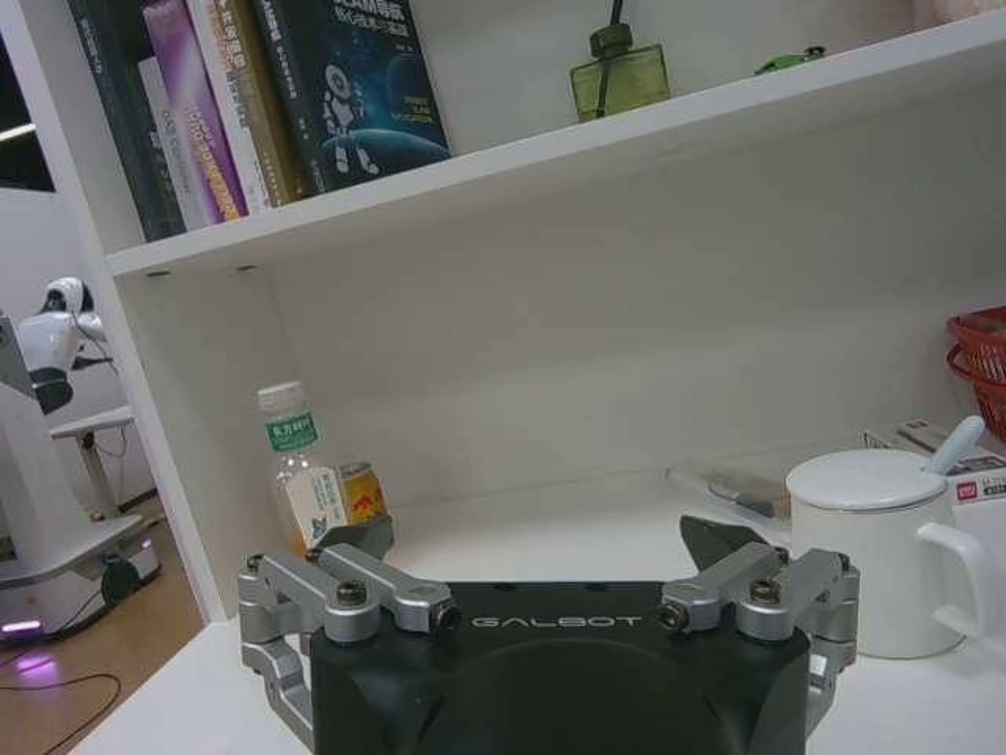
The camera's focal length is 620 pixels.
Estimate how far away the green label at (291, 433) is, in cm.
51.4
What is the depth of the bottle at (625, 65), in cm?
56.7
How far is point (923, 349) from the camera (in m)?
0.621
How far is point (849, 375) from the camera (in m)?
0.639
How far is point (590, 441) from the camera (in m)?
0.704
